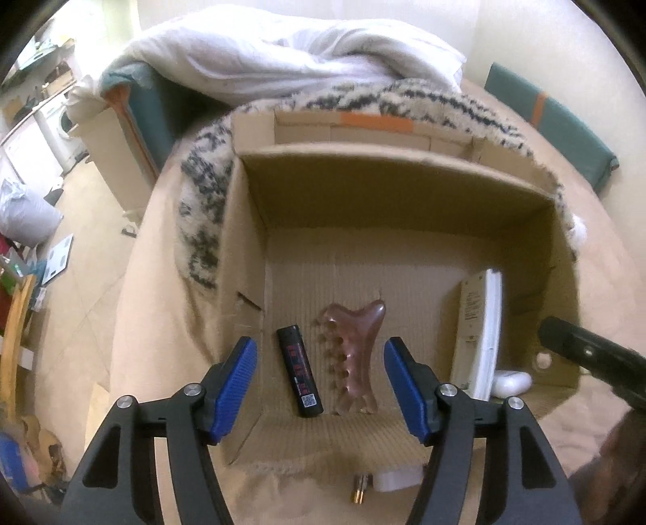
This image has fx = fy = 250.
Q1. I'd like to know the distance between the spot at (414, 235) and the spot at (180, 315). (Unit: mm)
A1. I'd say 257 millimetres.

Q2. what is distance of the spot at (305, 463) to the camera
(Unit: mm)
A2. Somewhere near 107 millimetres.

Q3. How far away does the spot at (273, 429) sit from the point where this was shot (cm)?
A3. Looks like 15.9 centimetres.

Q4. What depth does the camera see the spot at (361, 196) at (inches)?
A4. Close to 7.4 inches.

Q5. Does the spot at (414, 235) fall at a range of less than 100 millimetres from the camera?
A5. nope

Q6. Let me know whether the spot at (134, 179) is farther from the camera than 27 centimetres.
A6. yep

